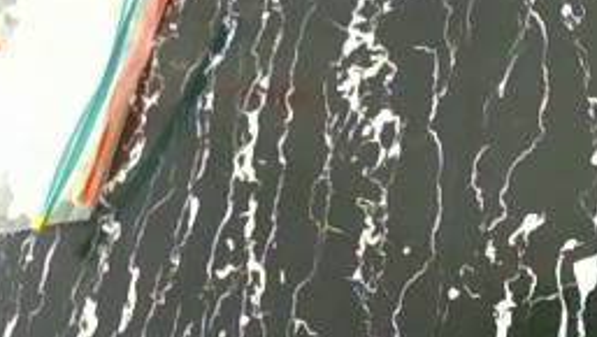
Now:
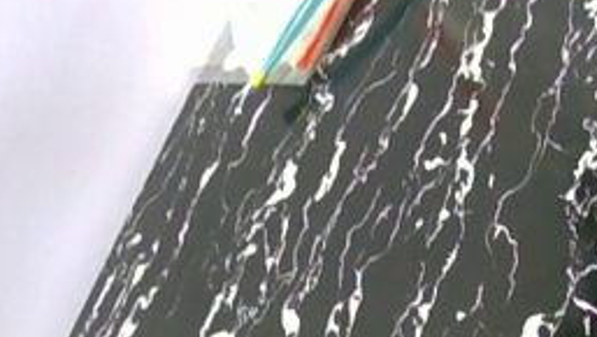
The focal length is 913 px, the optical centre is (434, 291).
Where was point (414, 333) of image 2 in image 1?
out of view
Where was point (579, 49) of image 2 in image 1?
[340, 132]
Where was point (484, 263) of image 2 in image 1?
out of view
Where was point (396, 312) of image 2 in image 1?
out of view
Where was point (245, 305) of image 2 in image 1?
out of view
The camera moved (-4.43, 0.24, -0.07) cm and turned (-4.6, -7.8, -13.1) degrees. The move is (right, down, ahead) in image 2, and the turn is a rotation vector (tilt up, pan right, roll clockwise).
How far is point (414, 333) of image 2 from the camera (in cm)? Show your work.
Same point in image 1: out of view, so can't triangulate
Depth by eye ≈ 57.0 cm
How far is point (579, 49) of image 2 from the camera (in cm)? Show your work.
Same point in image 1: (340, 132)
Lens distortion: small
Corrected for the turn = (340, 132) rotated by (4.6, 7.8, 13.1) degrees = (511, 53)
Shift in x = 511 - 579 = -68 px
Pixels from centre = 511 - 434 = 77 px
Depth = (focal length × move right - pixels from centre × move ahead) / shift = (913 × (-4.43) - 77 × (-0.07)) / (-68) = (-4044.59 - (-5.39)) / (-68) = -4039.2 / (-68) = 59.4 cm
